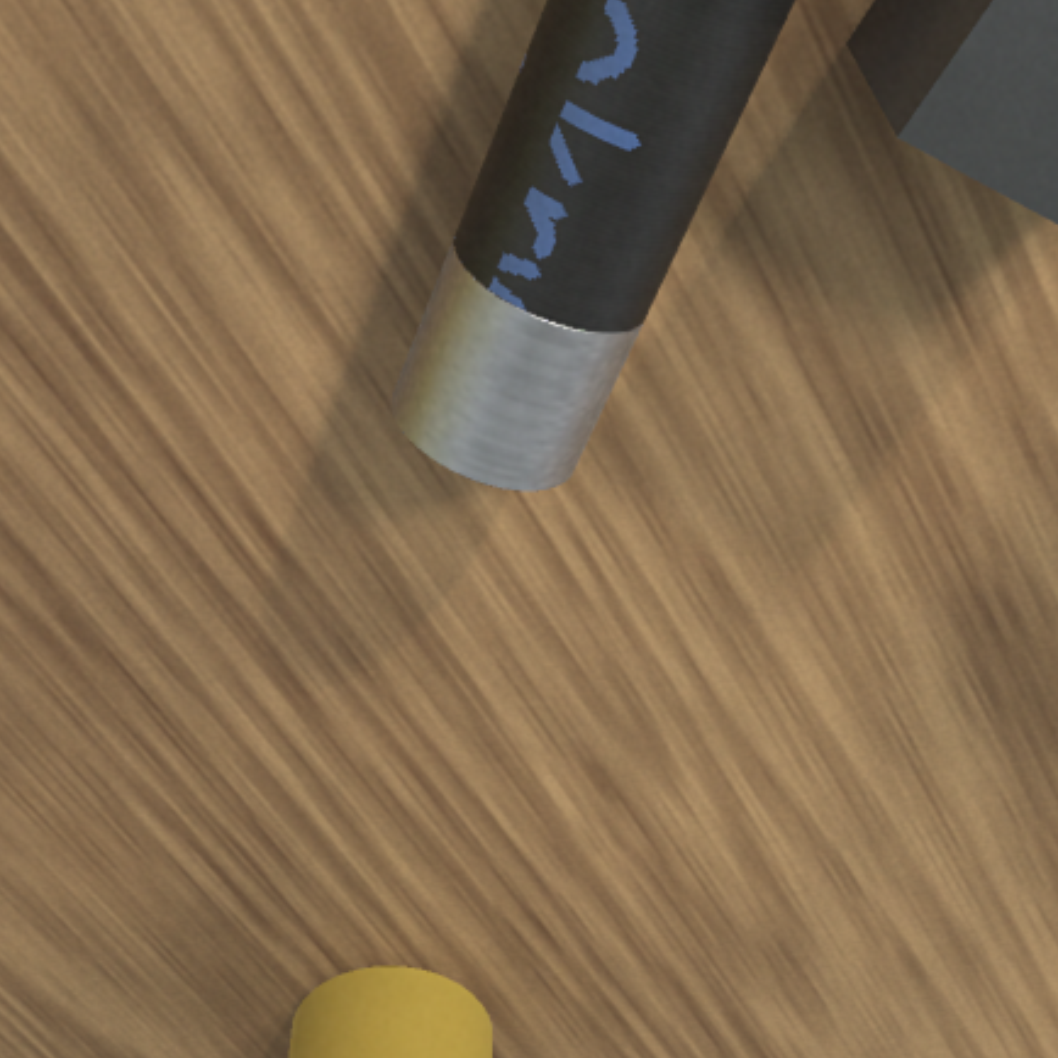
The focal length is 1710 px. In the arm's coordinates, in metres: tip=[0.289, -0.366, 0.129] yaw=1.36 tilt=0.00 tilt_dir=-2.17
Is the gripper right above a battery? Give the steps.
Battery: at (596, 179)
Spot straight below the gripper: (590, 314)
Offset right in the image ≈ 0.000 m
Offset up in the image ≈ 0.014 m
Image right, in the arm's axes = (cos(yaw), sin(yaw)) = (cos(1.36), sin(1.36)) = (0.209, 0.978)
Image up, in the arm's axes = (-sin(yaw), cos(yaw)) = (-0.978, 0.209)
Move = offset right × image right + offset up × image up = 0.000 × (0.209, 0.978) + 0.014 × (-0.978, 0.209) = (-0.014, 0.003) m
New position = tip + move = (0.289, -0.366) + (-0.014, 0.003) = (0.275, -0.363) m
Length of the move = √((-0.014)² + 0.003²) = 0.014 m
Lined up (within 0.02 m)? 0.014 < 0.02, so yes
